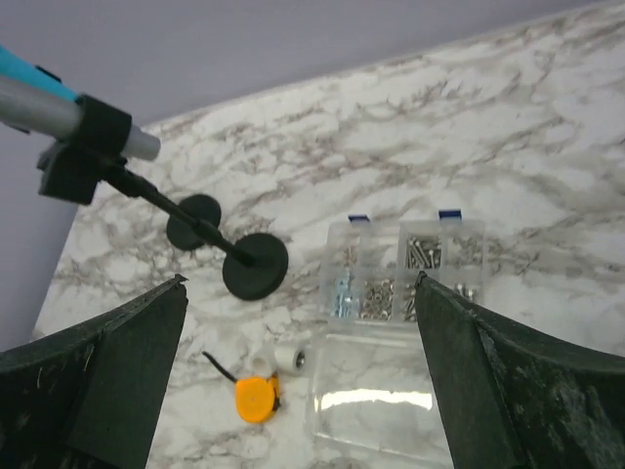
What is the fingertip distance to the black stand @ [74, 165] in centimetres? Number only.
28.2
